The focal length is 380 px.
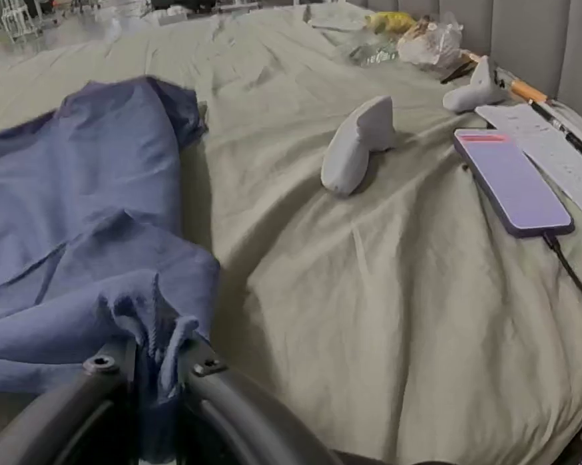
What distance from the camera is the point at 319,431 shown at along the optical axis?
182 mm

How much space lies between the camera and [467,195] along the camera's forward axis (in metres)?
0.33

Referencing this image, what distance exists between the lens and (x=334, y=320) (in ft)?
0.77

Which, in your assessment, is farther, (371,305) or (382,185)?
(382,185)

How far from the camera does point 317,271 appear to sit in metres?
0.26

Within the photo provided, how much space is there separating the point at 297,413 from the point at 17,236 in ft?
0.84

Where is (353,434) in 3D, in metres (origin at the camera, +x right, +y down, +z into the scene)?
(0.039, 0.102, 0.181)

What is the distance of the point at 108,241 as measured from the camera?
0.20 m

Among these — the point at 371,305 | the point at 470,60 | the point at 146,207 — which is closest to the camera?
the point at 371,305

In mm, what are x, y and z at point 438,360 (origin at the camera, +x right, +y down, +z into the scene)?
(91, 74, 212)

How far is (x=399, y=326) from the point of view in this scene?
0.747 ft

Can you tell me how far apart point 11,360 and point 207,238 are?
0.562ft

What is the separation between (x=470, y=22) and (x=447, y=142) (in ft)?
1.25

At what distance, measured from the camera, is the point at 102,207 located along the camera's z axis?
26.8 cm

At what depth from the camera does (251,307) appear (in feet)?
0.79

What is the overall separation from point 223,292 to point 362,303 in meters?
0.09

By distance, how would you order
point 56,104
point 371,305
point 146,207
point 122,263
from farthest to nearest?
point 56,104 → point 146,207 → point 371,305 → point 122,263

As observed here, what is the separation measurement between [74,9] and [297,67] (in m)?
6.42

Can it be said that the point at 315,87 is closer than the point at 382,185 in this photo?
No

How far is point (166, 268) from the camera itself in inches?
7.76

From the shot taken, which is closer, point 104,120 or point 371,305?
point 371,305

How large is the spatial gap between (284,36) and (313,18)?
0.626ft

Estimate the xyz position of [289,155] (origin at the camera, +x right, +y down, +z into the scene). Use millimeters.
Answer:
(0, -76, 375)
